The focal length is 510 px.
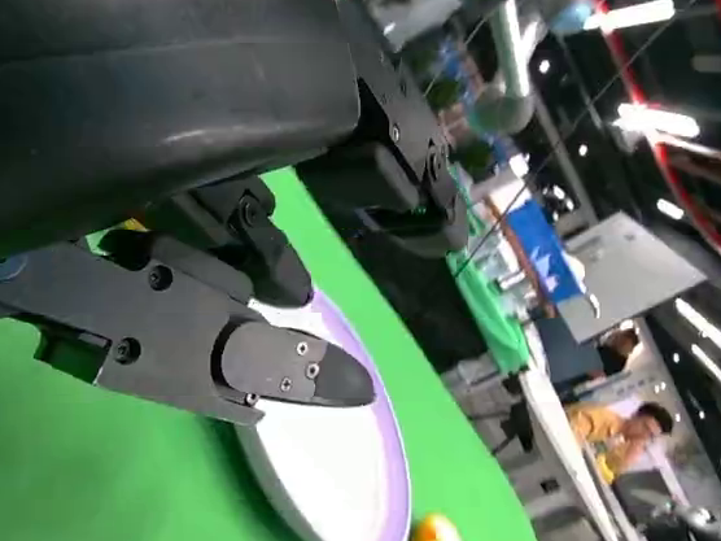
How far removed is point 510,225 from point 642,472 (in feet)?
6.601

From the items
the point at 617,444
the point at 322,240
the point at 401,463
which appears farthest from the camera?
the point at 617,444

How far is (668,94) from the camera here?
5.418m

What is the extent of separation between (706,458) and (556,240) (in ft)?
19.294

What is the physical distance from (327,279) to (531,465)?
3.228 feet

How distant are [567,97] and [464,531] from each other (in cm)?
611.0

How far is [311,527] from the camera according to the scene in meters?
0.237

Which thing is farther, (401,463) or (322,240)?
(322,240)

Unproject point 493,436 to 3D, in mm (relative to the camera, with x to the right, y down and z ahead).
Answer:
(853, 1072, 3258)

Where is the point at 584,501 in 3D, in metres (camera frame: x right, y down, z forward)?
(0.546, 0.567, 1.226)

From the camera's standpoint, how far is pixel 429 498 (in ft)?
1.492

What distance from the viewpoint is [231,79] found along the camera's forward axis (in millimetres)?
69

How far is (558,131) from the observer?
19.162 ft

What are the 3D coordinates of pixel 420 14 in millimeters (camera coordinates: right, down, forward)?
(182, -778, 1541)

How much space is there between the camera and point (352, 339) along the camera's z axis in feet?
1.374

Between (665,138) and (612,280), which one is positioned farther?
(665,138)

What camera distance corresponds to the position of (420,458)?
48.5 centimetres

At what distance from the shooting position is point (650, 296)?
1.310 meters

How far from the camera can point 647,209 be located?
235.13 inches

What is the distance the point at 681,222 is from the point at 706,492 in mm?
3040

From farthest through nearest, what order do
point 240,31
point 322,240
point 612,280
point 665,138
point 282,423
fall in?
point 665,138 > point 612,280 > point 322,240 > point 282,423 > point 240,31

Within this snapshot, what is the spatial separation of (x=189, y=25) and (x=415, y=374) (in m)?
0.572

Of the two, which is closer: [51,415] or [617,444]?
[51,415]
